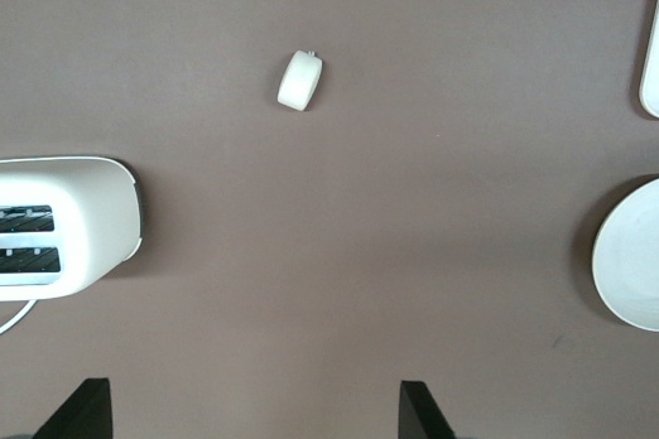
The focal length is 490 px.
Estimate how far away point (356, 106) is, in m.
0.577
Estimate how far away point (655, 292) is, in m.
0.604
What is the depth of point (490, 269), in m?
0.613
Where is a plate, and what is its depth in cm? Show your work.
Location: (639, 250)
Opposite edges: (638, 189), (638, 326)
Apparent size = 326 - 189 = 137 px
Physical size ~ 17.0 cm
Depth = focal length * physical size / apparent size = 490 * 17.0 / 137 = 60.8 cm
